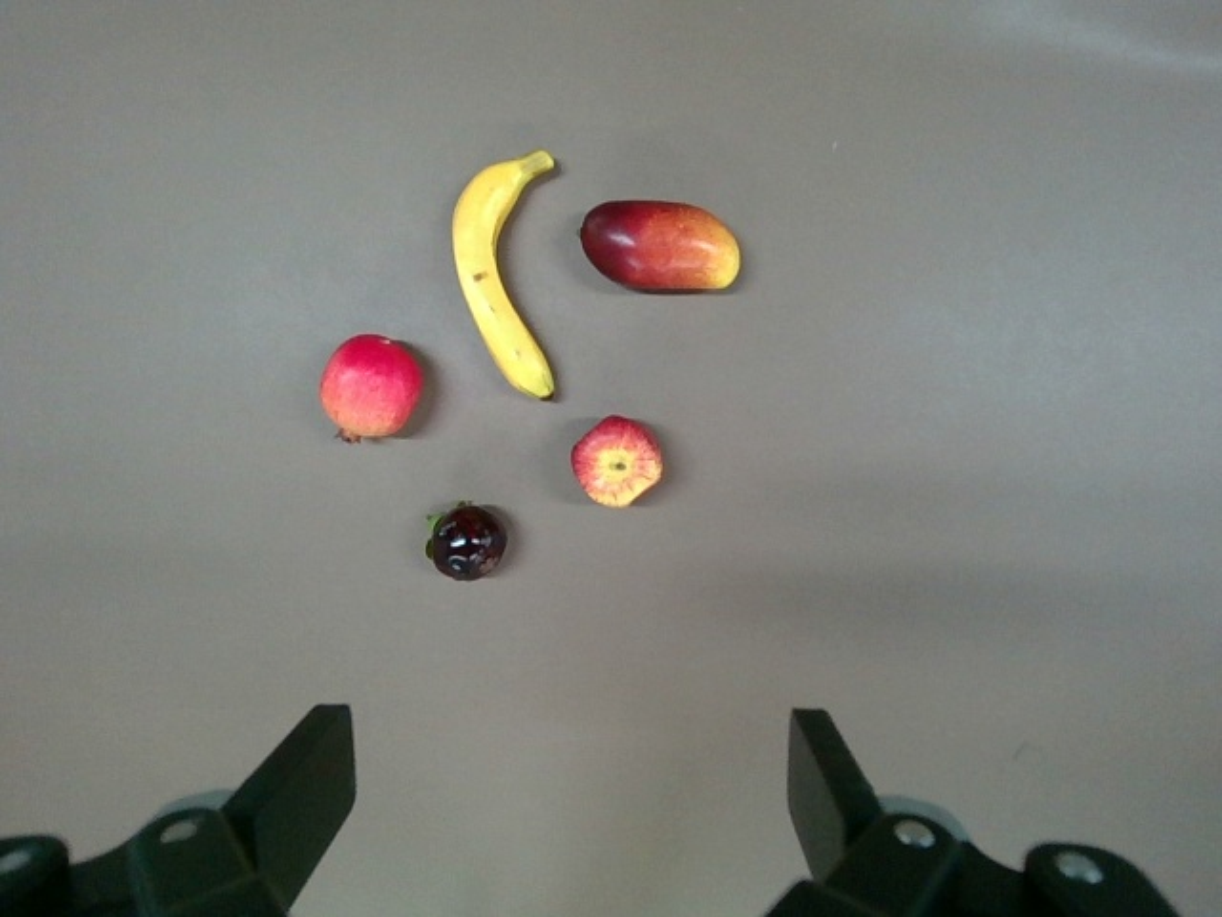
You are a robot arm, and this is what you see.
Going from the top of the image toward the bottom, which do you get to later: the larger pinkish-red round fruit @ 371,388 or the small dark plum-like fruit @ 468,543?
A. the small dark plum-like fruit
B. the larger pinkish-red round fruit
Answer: A
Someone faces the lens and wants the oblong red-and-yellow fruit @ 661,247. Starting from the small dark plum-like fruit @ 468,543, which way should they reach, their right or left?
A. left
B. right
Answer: A
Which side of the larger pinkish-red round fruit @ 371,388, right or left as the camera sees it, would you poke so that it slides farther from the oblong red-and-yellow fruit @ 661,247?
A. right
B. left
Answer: A
